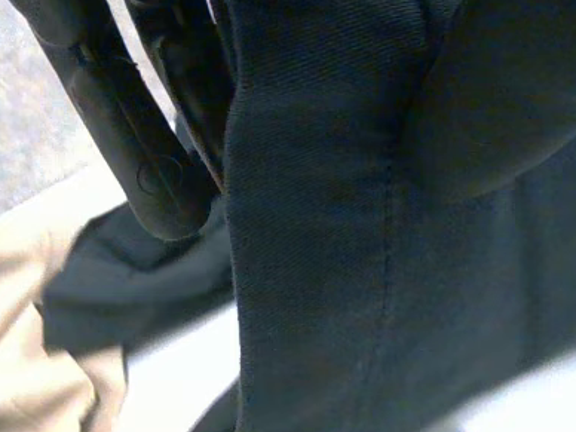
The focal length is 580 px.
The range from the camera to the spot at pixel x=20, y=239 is 363 mm.
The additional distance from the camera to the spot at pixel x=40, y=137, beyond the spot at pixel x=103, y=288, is 379 mm.
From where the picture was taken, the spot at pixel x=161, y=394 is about 275 mm away.
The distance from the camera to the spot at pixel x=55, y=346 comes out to 287 mm.
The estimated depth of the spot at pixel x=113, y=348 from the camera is 298 mm.
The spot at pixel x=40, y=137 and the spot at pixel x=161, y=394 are 474 mm apart.
